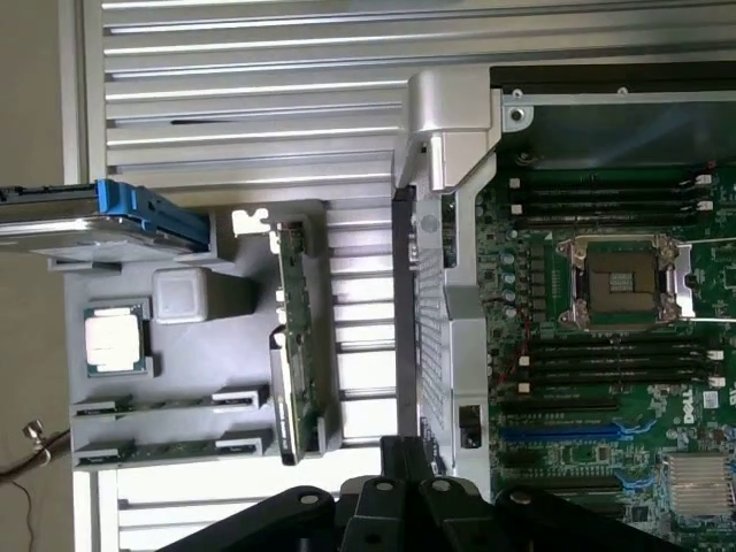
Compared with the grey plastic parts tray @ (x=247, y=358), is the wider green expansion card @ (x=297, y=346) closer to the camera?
Yes
